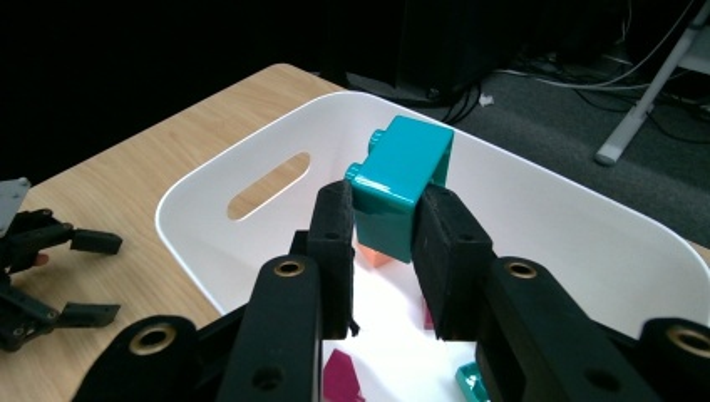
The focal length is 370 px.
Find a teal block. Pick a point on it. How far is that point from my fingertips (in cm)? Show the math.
Where the fingertips would meet: at (382, 222), depth: about 11.2 cm
Teal block: at (399, 186), depth: about 10.0 cm
Ahead = object depth - fingertip depth = 10.0 - 11.2 = -1.2 cm
Right of the fingertips: about 0.4 cm
Down from the fingertips: about -1.0 cm
Total distance = sqrt(ahead^2 + right^2 + down^2) = sqrt((-1.2)^2 + 0.4^2 + (-1.0)^2) = 1.6 cm
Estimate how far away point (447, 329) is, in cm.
8.0
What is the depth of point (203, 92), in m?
1.074
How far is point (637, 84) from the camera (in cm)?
169.1
